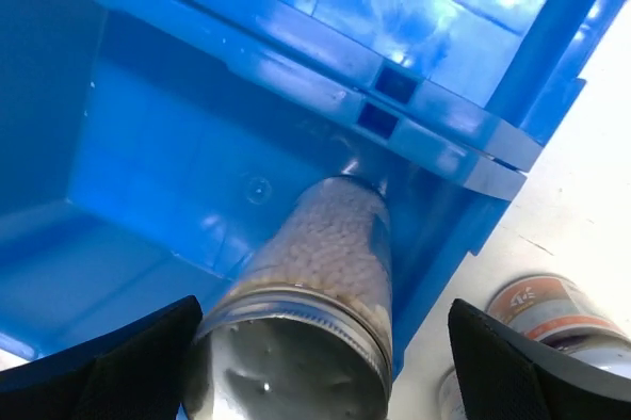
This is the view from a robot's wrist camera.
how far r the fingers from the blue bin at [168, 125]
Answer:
Looks like 160 mm.
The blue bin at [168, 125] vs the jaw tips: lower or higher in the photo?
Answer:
In the photo, the blue bin at [168, 125] appears higher than the jaw tips.
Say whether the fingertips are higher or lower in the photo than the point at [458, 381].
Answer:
The fingertips are higher in the photo.
